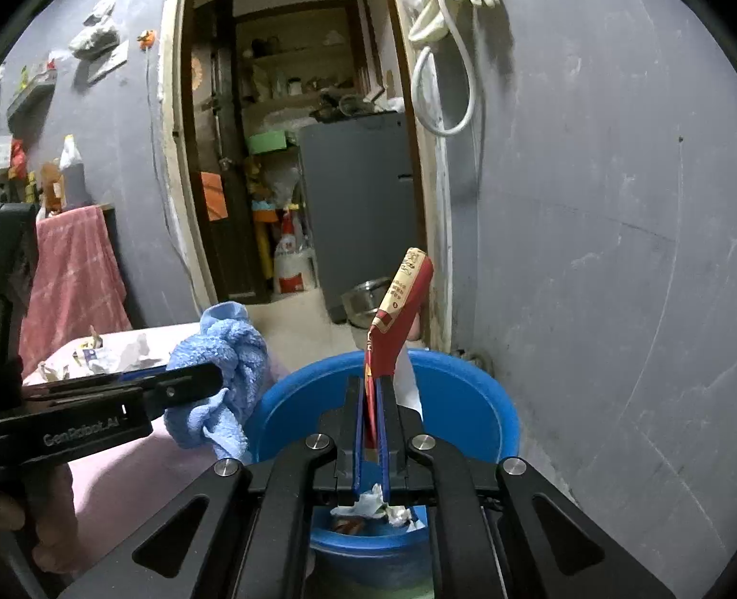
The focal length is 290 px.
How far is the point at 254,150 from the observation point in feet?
5.161

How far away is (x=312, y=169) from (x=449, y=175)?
533 mm

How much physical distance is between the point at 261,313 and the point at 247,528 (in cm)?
156.8

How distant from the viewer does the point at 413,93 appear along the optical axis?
54.6 cm

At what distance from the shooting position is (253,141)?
1.556m

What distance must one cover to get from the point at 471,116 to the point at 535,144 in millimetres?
209

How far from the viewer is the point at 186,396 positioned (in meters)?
0.119

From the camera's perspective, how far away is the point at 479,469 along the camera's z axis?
6.8cm

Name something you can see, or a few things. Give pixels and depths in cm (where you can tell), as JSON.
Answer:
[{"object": "bin", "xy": [464, 386], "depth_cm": 31.4}, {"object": "flattened red wrapper", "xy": [401, 304], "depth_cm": 12.9}, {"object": "open doorway", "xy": [292, 180]}, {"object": "grey wall", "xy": [607, 276], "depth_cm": 36.8}]

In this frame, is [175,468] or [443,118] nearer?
[175,468]

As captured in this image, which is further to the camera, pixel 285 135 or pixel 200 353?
pixel 285 135

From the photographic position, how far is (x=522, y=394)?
681 millimetres

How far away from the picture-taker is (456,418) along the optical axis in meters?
0.321

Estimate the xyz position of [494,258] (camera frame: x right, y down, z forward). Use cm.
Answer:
(34.7, -11.5, 75.2)

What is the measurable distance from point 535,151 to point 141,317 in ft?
3.795

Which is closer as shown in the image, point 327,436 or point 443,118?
point 327,436

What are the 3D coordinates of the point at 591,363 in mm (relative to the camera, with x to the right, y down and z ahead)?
(419, 117, 423)

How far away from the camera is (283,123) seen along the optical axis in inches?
63.94
